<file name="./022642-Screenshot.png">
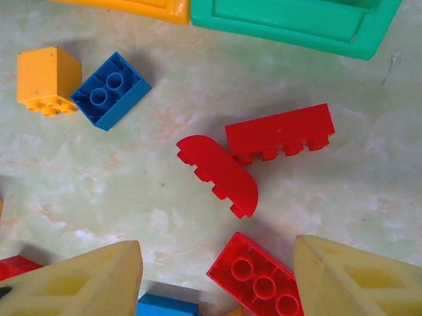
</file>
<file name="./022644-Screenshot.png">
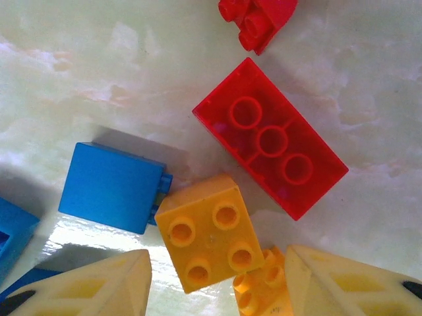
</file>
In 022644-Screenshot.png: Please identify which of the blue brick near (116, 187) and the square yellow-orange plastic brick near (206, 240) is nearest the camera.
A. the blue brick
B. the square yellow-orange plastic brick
B.
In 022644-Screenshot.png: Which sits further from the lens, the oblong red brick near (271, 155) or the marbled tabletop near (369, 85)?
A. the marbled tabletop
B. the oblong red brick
A.
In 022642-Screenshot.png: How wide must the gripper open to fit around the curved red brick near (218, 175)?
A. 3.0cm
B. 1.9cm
B.
